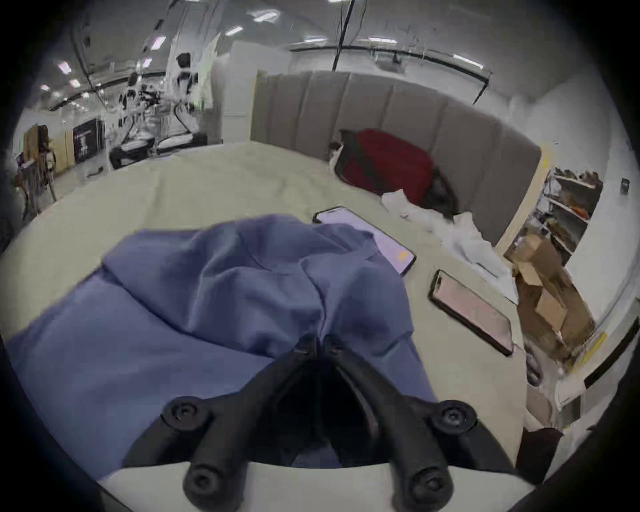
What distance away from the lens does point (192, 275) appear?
0.141 meters

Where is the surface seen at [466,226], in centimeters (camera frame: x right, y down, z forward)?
(40.9, -8.4, 42.7)

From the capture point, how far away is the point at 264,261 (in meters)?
0.177

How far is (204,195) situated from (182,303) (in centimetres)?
23.3

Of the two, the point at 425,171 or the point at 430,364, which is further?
the point at 425,171

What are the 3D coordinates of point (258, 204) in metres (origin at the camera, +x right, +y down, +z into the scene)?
(-0.100, -0.084, 0.288)

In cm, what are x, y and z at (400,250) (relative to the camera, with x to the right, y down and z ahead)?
(11.7, -0.8, 26.3)

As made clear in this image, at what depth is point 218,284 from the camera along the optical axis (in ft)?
0.436

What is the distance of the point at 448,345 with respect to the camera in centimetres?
15.9

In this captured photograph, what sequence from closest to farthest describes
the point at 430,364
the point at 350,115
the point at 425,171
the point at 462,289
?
the point at 430,364 < the point at 462,289 < the point at 425,171 < the point at 350,115

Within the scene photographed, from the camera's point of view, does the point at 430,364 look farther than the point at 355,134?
No

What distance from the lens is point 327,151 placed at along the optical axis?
60.0 centimetres

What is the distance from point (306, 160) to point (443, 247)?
488mm

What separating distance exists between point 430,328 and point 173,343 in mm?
240

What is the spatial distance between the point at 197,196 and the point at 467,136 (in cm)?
65.6

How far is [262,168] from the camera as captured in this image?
1.419 feet

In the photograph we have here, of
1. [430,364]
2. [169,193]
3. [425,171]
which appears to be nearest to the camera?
[430,364]

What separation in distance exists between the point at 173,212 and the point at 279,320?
245mm

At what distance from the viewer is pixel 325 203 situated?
0.337 metres

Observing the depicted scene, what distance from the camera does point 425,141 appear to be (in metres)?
0.420

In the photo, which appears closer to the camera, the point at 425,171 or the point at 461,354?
the point at 461,354

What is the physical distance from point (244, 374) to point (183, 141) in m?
2.696

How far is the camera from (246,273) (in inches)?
5.66
